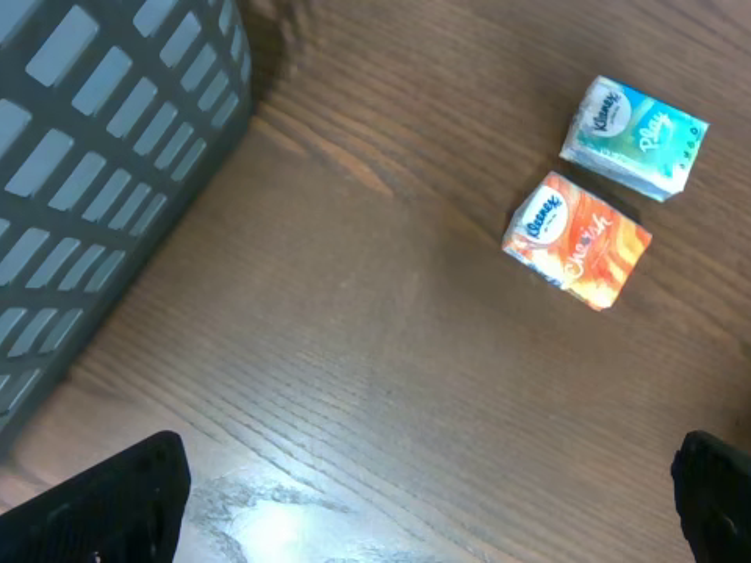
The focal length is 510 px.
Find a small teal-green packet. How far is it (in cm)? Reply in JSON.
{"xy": [636, 138], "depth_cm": 30.6}
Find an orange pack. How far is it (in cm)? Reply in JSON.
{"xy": [573, 240], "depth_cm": 29.8}
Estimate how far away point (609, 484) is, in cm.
30.6
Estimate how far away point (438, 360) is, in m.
0.313
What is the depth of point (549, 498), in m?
0.304
